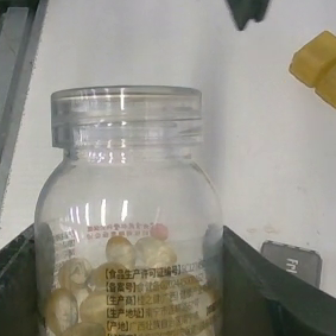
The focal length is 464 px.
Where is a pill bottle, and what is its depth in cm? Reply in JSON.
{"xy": [128, 309], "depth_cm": 10.5}
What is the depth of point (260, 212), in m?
0.341
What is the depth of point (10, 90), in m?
0.408
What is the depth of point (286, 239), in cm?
33.1
